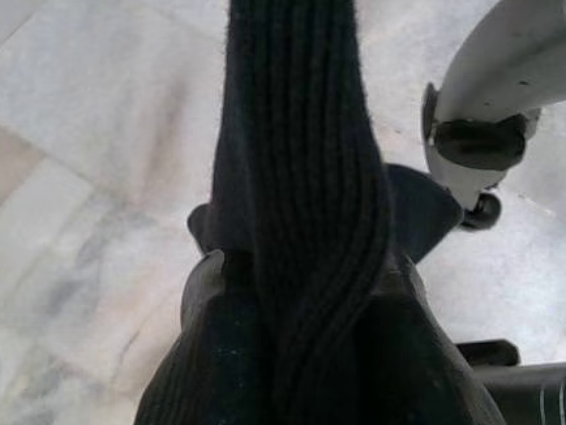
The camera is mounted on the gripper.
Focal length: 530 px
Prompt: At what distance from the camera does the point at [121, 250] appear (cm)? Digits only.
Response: 87

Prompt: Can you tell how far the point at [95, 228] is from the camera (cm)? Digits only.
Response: 88

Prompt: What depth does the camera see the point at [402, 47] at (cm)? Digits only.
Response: 92

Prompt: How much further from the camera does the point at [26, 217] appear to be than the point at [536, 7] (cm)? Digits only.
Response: 54

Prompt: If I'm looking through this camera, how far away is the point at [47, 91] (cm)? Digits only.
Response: 93

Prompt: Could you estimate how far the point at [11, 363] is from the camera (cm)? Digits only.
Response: 85

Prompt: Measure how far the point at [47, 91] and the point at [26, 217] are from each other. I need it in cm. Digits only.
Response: 23

